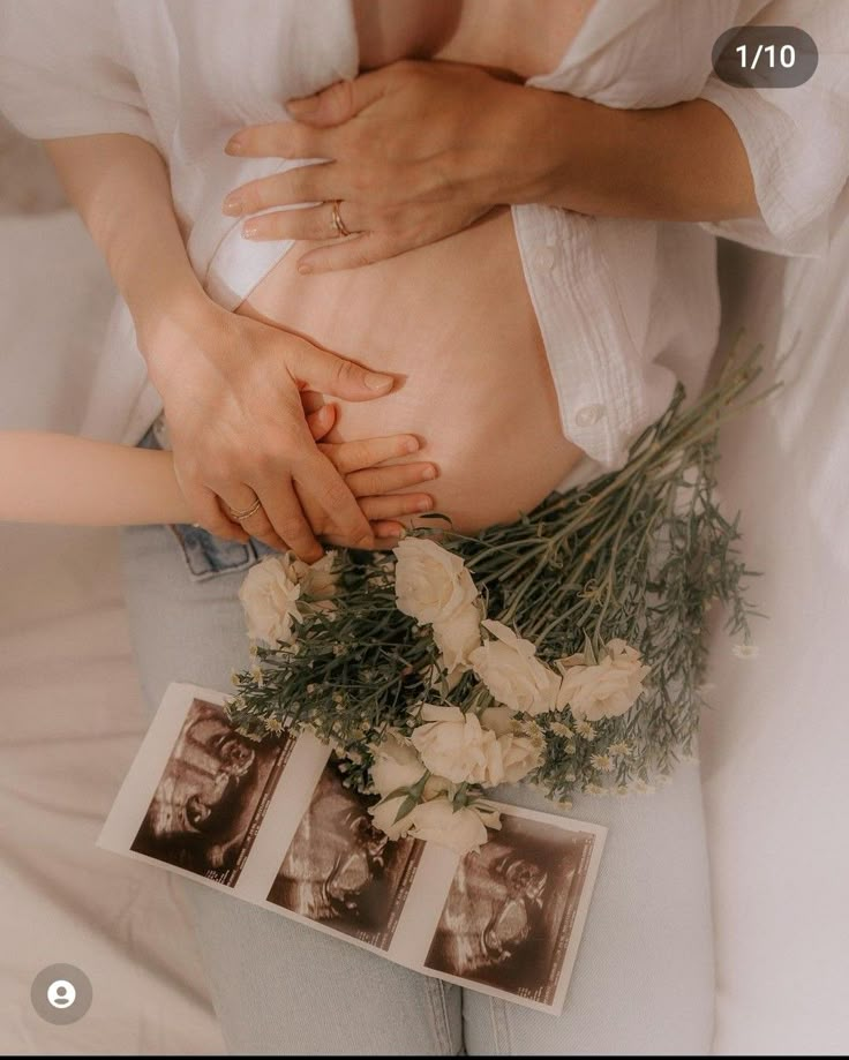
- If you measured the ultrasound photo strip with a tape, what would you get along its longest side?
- 28.2 cm.
